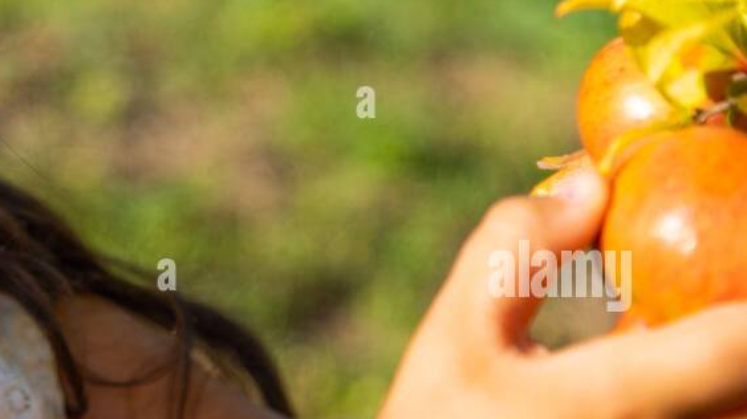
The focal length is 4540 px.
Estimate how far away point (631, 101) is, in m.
0.981
